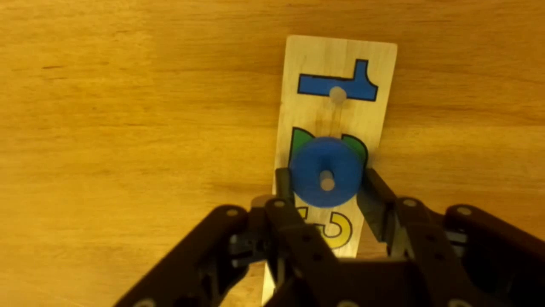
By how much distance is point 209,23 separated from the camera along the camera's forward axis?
0.536 feet

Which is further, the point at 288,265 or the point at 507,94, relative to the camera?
the point at 507,94

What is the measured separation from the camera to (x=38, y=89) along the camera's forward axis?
183 mm

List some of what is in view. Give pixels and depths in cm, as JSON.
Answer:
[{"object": "bare peg", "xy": [337, 94], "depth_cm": 16.3}, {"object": "disc", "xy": [327, 155], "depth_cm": 15.9}, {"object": "table", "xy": [127, 171], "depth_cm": 19.5}, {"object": "wooden rack", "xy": [298, 56], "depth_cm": 15.9}]

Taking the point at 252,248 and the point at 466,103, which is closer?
the point at 252,248

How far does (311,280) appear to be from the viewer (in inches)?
3.01

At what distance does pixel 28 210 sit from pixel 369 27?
24.2 cm

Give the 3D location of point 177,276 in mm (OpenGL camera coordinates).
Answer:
(-26, -33, -85)

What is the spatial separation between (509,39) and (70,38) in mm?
228

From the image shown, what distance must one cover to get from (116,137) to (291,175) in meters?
0.110

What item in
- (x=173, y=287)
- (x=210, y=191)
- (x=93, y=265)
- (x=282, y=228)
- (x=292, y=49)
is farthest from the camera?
(x=93, y=265)

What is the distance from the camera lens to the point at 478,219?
0.374ft

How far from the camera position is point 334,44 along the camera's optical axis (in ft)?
0.512

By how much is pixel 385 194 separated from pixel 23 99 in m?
0.210

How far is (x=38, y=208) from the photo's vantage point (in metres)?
0.209

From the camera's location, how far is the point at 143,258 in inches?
8.43

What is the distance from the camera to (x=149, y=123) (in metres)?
0.184

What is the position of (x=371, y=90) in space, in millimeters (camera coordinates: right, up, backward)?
(51, 33, -162)
